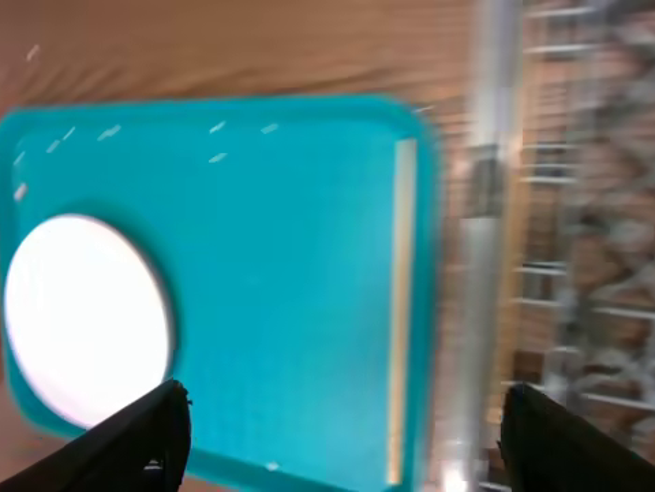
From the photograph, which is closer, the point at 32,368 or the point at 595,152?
the point at 595,152

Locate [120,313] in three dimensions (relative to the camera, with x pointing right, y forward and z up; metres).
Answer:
(-0.179, 0.390, -0.059)

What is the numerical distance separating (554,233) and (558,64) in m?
0.096

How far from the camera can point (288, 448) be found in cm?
35.1

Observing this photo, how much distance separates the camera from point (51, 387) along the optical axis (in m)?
0.421

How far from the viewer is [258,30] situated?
32.0cm

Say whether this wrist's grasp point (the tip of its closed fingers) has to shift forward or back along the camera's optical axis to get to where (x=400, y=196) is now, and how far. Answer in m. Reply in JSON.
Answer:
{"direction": "forward", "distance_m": 0.197}

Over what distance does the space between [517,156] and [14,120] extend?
425 mm

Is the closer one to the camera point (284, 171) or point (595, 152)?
point (595, 152)

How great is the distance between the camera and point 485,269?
276mm

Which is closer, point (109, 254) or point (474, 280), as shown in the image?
point (474, 280)

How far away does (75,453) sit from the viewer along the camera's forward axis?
65mm

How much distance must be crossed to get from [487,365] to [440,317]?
4.2cm

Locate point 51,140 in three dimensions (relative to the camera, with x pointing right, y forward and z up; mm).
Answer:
(-248, 404, 95)

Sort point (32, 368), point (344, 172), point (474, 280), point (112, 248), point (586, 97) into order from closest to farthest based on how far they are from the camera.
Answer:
point (586, 97)
point (474, 280)
point (344, 172)
point (112, 248)
point (32, 368)

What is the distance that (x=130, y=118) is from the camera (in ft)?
1.199

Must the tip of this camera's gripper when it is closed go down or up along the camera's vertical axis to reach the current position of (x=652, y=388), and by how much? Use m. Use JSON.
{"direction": "down", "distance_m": 0.047}

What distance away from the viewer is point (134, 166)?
37.3 cm

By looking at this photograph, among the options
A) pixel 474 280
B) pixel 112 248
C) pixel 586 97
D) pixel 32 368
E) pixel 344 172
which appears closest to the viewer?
pixel 586 97

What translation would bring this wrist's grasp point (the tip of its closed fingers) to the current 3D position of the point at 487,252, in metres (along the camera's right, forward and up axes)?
(0.098, 0.180, 0.031)

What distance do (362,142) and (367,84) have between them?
39 millimetres

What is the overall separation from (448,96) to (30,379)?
17.50 inches

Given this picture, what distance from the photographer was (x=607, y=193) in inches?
9.59

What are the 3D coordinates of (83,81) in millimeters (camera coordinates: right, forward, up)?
(-210, 387, 142)

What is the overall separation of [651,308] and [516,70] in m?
0.156

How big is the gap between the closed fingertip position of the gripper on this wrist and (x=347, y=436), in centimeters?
25.8

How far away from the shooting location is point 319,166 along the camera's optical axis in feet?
1.022
